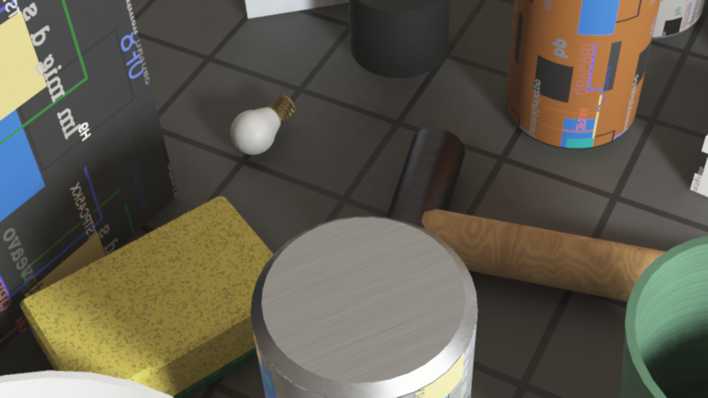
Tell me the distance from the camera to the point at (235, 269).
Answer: 45.3 cm
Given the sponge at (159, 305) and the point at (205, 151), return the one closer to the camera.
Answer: the sponge at (159, 305)
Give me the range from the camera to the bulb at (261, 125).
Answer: 52.8 cm
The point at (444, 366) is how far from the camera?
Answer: 33.1 cm
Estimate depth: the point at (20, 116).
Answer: 41.4 cm
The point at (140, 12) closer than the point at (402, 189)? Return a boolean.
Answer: false
